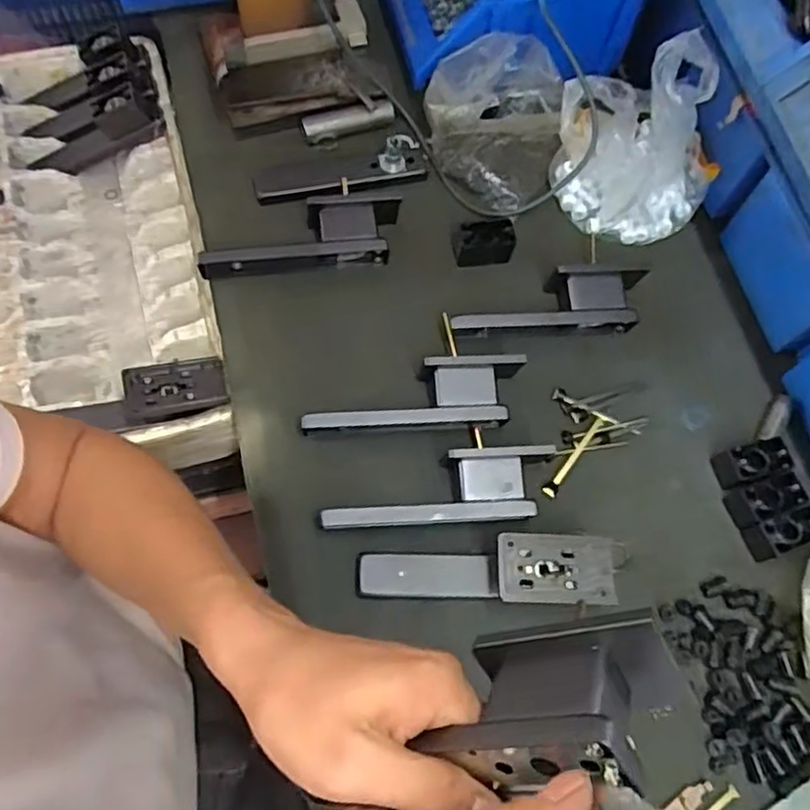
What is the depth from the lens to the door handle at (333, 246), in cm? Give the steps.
Opposite edges: (197, 258), (386, 241)
Actual size across the view ≈ 17.2 cm
Size in the image = sqrt((386 - 197)^2 + (258 - 241)^2) = 190 px
Focal length ≈ 670 px
Distance from the camera = focal length * actual size / size in the image = 670 * 17.2 / 190 = 60.7 cm
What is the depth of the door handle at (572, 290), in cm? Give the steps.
Opposite edges: (448, 318), (637, 314)
Actual size across the view ≈ 17.1 cm
Size in the image = sqrt((637 - 448)^2 + (318 - 314)^2) = 189 px
Distance from the camera = focal length * actual size / size in the image = 670 * 17.1 / 189 = 60.6 cm
